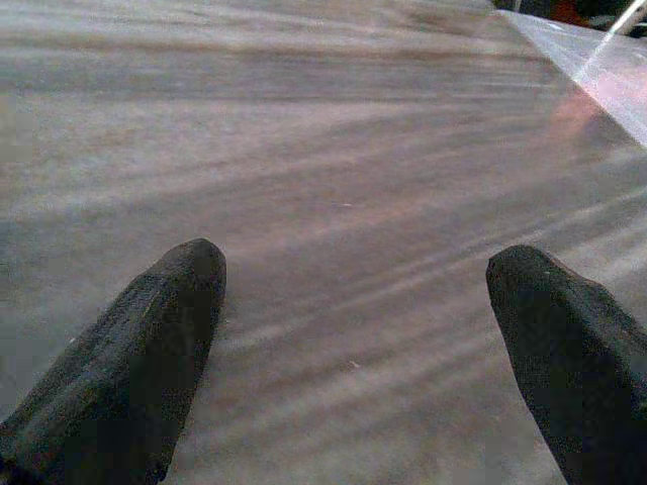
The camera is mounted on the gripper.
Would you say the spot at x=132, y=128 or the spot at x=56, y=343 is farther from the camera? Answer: the spot at x=132, y=128
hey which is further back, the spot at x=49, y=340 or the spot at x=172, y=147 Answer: the spot at x=172, y=147
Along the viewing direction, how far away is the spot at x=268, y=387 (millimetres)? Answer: around 93 mm
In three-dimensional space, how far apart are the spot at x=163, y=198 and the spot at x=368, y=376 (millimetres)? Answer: around 76 mm
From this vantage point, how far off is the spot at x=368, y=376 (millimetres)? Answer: around 102 mm
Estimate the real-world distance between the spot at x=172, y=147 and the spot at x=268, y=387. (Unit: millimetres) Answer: around 84 mm
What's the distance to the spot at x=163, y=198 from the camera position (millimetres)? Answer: around 119 mm
